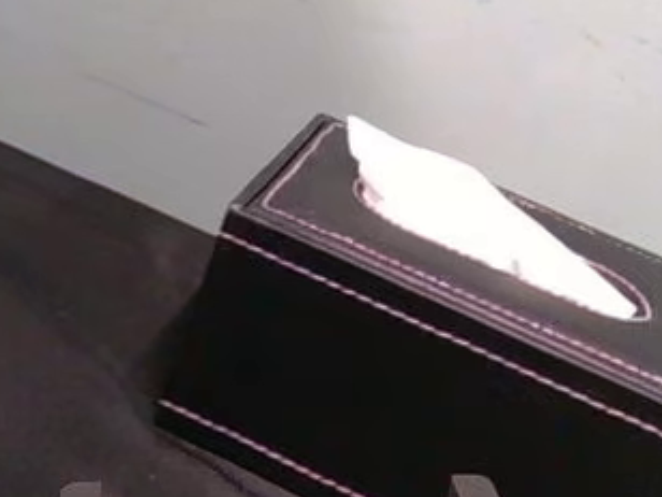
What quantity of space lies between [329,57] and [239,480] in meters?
0.426

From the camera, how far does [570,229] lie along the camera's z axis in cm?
36.4

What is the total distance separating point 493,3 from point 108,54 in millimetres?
310

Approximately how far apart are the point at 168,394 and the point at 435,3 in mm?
421

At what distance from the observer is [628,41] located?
2.011ft

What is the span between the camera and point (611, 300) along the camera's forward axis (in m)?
0.312

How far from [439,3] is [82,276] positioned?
1.221 feet

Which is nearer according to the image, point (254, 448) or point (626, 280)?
point (254, 448)

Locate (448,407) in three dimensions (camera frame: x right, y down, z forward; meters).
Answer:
(0.037, 0.051, 0.279)

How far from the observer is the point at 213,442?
304mm

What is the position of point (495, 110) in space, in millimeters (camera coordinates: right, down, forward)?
(120, -102, 649)

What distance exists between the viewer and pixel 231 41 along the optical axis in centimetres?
66.9

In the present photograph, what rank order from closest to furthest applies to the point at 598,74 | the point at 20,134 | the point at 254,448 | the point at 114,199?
the point at 254,448, the point at 114,199, the point at 598,74, the point at 20,134

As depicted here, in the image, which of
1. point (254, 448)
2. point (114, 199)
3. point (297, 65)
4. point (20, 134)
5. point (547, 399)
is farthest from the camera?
point (20, 134)

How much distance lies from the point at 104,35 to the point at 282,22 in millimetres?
155

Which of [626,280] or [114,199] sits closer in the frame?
[626,280]

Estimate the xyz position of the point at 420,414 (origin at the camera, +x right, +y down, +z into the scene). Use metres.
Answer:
(0.028, 0.054, 0.282)

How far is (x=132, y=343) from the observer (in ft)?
1.128

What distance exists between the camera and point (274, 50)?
66.5 centimetres

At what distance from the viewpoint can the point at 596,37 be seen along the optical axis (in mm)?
616

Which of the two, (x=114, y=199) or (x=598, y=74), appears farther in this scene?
(x=598, y=74)

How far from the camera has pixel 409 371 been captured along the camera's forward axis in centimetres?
27.7

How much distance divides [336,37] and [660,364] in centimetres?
42.9
